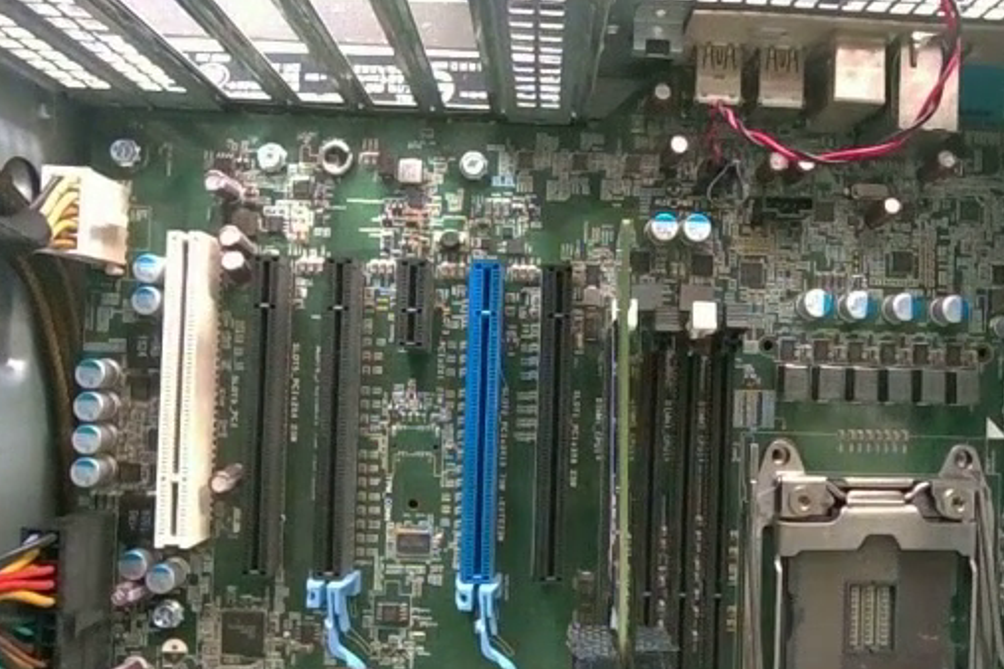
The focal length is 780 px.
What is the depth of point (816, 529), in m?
0.223
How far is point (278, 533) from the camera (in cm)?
21.9
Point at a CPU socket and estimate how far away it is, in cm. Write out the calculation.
Position in the image: (870, 598)
Edge pixels: (747, 597), (996, 605)
Apparent size = sqrt((996 - 747)**2 + (605 - 597)**2) = 249 px
Real size ~ 7.7 cm
Distance from the camera = focal length * real size / apparent size = 780 * 7.7 / 249 = 24.1 cm
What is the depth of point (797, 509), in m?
0.225
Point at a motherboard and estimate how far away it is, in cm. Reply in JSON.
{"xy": [406, 529], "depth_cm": 22.5}
